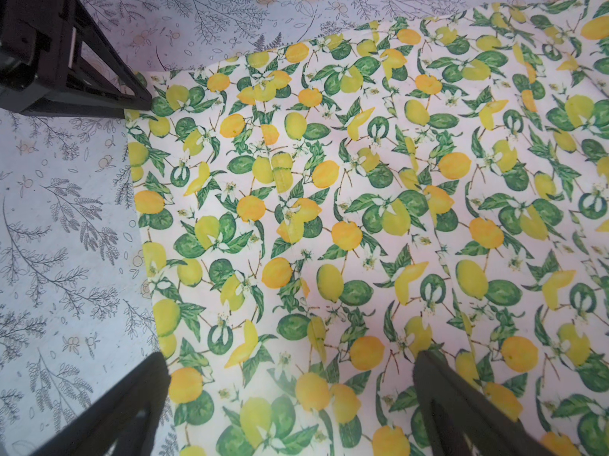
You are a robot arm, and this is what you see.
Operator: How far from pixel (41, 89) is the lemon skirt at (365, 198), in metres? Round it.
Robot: About 0.23m apart.
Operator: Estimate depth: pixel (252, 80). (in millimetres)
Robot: The depth is 251mm.
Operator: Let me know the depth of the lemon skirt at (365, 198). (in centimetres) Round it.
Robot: The depth is 22cm.
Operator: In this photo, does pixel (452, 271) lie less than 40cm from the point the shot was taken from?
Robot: yes
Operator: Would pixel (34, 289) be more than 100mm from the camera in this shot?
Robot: yes
